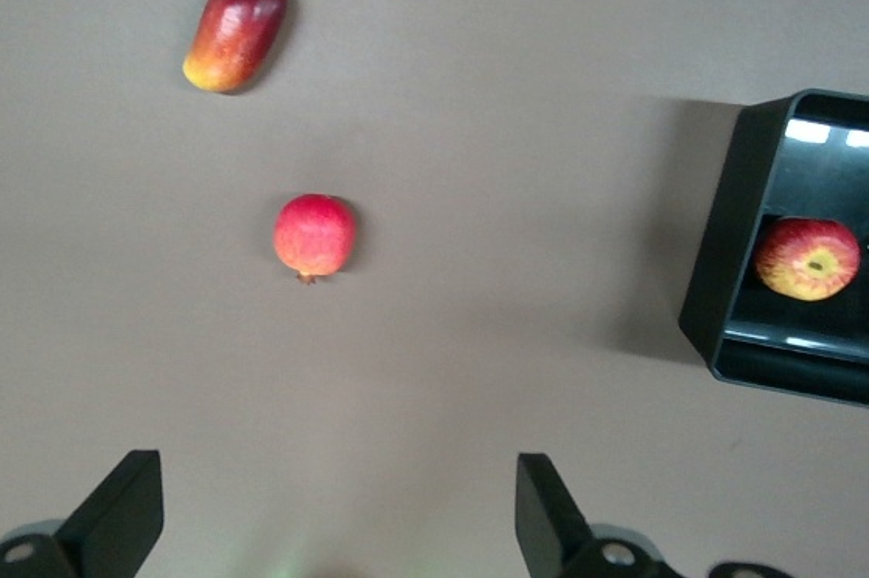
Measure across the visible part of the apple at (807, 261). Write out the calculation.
Physical size ≈ 7.0 cm
Opposite edges: (807, 219), (807, 300)
Size in the image = 300 - 219 = 81 px
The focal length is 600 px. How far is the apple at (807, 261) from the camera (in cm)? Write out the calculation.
Distance = focal length × physical size / size in the image = 600 × 7.0 / 81 = 51.9 cm
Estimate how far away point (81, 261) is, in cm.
66.0
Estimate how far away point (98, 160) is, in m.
0.632
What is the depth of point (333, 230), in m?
0.559
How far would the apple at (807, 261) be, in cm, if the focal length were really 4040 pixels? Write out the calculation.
Distance = focal length × physical size / size in the image = 4040 × 7.0 / 81 = 349.1 cm
